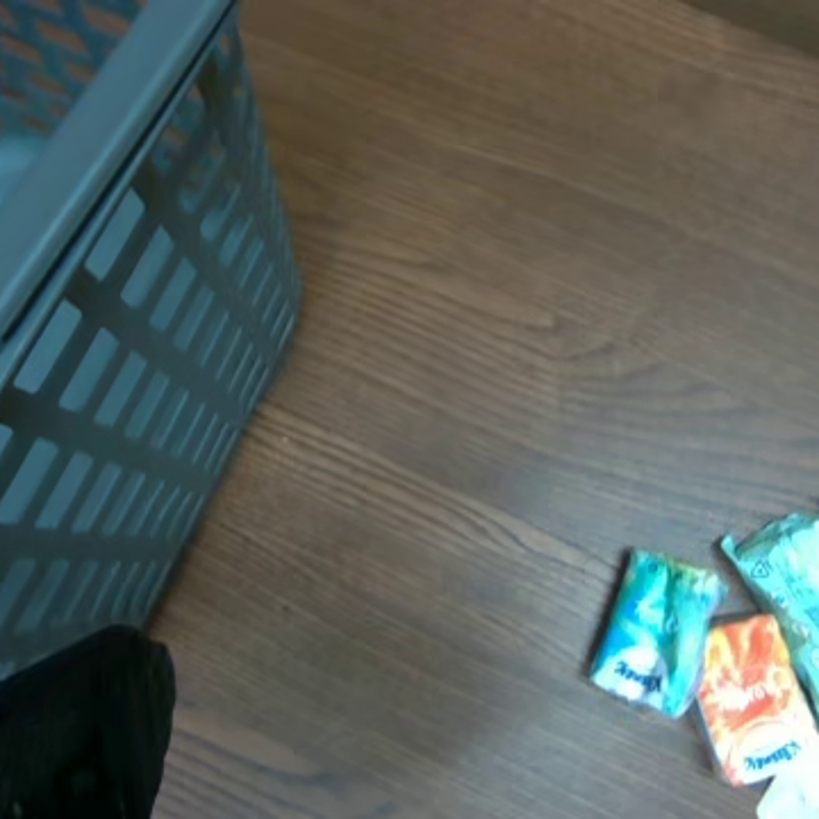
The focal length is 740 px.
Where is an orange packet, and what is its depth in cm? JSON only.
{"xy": [763, 731], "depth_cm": 37.3}
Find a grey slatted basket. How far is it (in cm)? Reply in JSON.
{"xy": [44, 283], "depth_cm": 16.2}
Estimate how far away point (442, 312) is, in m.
0.45
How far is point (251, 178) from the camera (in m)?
0.27
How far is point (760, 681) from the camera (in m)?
0.38
